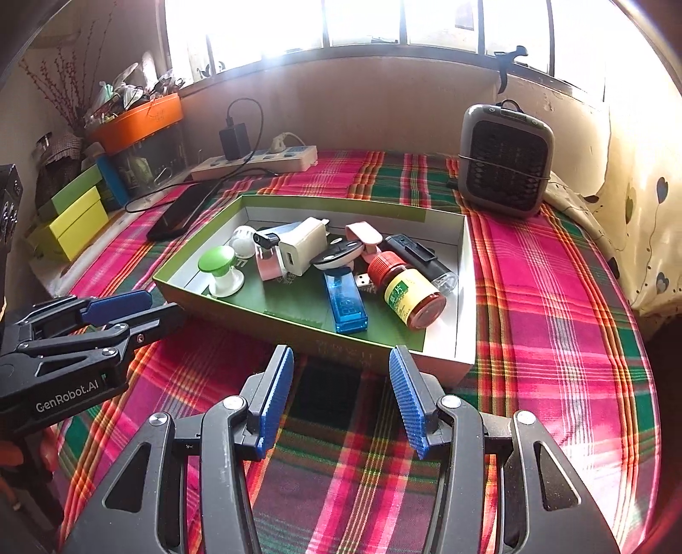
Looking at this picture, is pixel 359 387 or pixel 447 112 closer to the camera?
pixel 359 387

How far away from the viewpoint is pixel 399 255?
201 mm

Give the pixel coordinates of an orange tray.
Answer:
[137,119]

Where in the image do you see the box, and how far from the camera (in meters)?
[299, 333], 0.146 meters

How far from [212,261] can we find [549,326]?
28.1 centimetres

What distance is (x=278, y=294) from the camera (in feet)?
0.678

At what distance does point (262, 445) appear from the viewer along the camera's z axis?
0.065 meters

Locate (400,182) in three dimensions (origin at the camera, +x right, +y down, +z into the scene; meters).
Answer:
(0.087, -0.149, 0.348)

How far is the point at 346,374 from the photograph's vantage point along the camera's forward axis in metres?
0.158

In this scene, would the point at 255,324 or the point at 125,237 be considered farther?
the point at 125,237

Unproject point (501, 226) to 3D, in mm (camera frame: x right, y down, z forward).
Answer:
(191, -71, 262)

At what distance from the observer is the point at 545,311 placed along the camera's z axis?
172 mm

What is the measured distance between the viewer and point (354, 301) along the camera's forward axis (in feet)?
0.582

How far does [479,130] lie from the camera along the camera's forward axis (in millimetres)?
227

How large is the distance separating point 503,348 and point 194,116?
0.725m

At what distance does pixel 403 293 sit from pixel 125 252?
38.9 cm

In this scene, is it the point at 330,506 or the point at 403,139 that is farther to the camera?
the point at 403,139

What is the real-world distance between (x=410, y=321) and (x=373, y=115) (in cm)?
41.5

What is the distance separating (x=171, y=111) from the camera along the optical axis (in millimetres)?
418
